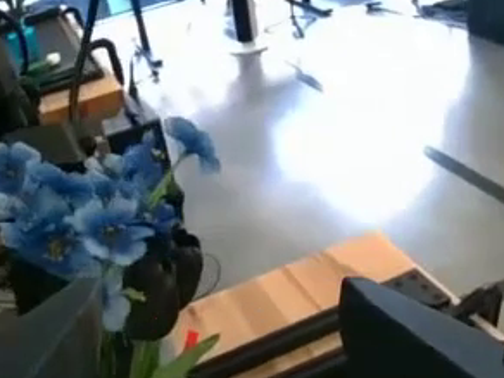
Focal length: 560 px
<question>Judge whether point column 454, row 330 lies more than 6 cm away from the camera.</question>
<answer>yes</answer>
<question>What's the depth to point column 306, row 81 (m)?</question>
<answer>3.494 m</answer>
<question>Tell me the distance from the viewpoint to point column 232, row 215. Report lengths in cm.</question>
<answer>237.2 cm</answer>
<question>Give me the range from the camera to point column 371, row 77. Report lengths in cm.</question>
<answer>341.2 cm</answer>
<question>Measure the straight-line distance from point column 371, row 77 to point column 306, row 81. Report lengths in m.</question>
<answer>0.379 m</answer>
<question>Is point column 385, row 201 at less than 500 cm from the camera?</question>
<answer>yes</answer>
